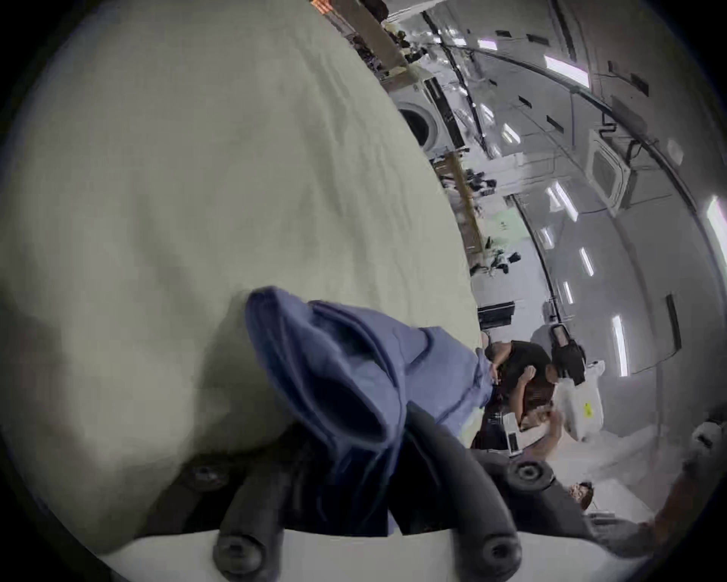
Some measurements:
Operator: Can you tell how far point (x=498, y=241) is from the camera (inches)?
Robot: 179.2
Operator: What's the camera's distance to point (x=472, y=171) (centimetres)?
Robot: 456.1
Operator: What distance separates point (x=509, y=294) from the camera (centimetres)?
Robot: 430.7
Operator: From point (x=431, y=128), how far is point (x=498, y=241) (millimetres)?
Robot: 4457
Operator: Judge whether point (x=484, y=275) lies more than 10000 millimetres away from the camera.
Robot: Nope
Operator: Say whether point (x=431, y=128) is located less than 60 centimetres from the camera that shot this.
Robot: Nope
